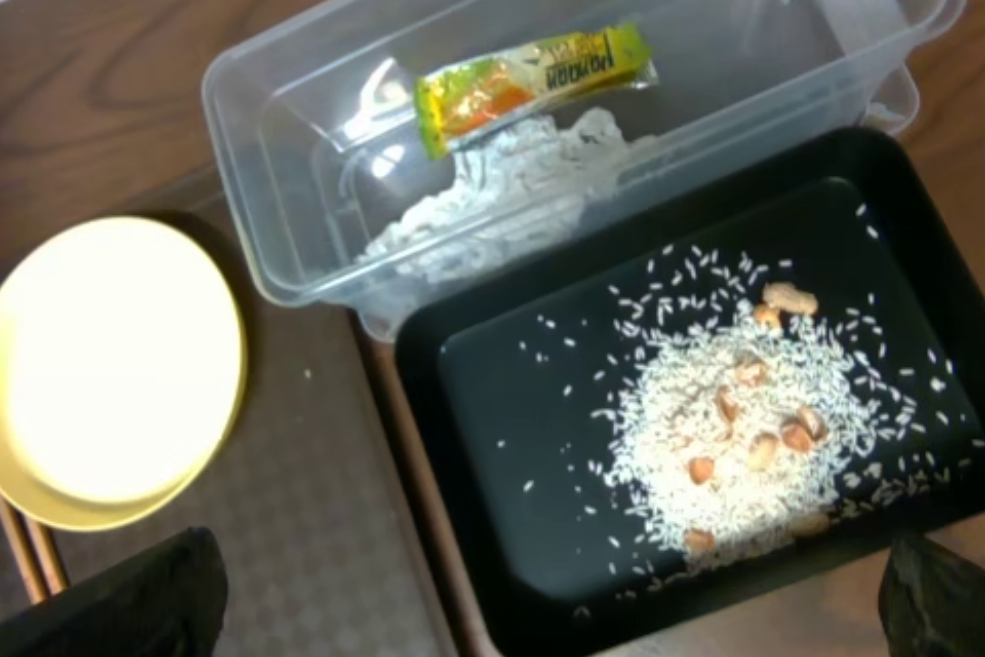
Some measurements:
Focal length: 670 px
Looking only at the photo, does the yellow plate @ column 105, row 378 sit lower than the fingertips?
No.
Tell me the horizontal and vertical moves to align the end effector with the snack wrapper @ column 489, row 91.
Jog 32 mm left and 47 mm up.
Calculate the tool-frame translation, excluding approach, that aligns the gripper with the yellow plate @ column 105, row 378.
Move 273 mm left and 117 mm down.
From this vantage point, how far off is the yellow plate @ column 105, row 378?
I'd say 409 mm.
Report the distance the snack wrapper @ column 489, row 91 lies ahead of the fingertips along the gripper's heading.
319 mm in the pointing direction.
